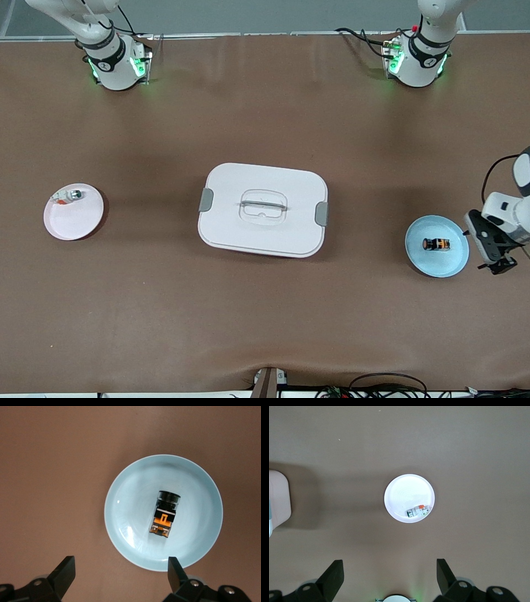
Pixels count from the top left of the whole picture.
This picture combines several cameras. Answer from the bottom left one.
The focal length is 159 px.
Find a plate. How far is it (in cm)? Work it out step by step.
Position in the image: (122, 507)
Edge pixels: (105, 524), (221, 500)
Size in the image = √((221 − 105)² + (524 − 500)²) = 118 px
True size ≈ 18.5 cm
Distance = focal length × true size ÷ size in the image = 159 × 18.5 ÷ 118 = 24.9 cm
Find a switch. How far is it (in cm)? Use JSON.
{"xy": [165, 515], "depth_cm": 23.1}
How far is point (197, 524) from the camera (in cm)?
25.9
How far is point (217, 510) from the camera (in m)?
0.245
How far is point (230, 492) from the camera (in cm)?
25.6
